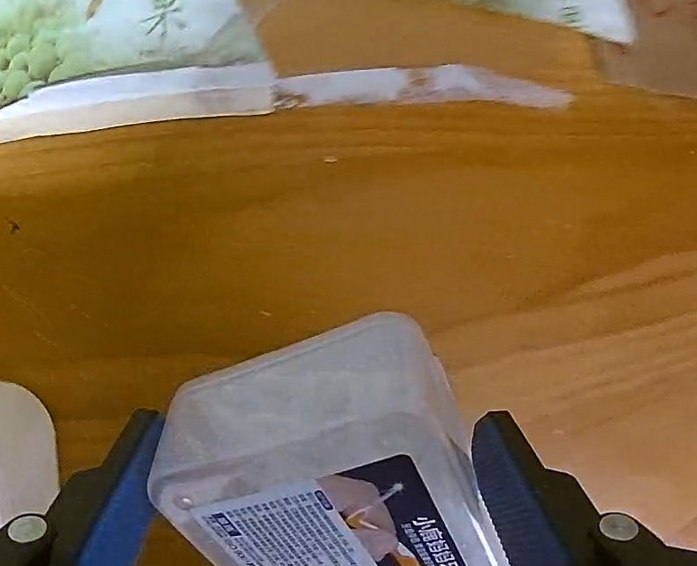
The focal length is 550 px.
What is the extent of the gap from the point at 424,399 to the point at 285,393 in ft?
0.089

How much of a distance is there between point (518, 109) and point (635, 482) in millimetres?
229

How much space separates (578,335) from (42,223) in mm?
260

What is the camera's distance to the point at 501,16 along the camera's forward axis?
245 mm

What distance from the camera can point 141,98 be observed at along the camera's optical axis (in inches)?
8.08

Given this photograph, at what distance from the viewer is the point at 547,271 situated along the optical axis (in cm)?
25.8

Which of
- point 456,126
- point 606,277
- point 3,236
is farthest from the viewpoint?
point 606,277

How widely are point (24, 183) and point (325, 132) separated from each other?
0.431 feet

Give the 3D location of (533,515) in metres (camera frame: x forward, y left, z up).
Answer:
(0.078, -0.030, -0.037)

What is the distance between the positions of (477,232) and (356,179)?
62mm

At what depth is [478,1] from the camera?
242 mm

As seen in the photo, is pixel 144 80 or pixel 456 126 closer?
pixel 144 80

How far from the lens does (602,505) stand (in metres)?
0.277

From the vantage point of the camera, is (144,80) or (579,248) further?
(579,248)

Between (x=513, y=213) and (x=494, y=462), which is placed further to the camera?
(x=513, y=213)

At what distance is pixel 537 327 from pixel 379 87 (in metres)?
0.137

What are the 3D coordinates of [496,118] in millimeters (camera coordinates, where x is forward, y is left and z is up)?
(247, -72, 79)

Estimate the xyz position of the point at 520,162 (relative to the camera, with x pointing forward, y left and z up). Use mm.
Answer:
(251, -84, 58)

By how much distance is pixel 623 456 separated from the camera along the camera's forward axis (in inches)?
11.00

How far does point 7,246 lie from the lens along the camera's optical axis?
0.195 meters

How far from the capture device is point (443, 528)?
0.099 metres

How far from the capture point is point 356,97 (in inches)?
8.99

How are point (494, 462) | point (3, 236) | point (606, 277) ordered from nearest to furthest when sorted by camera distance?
point (494, 462) → point (3, 236) → point (606, 277)
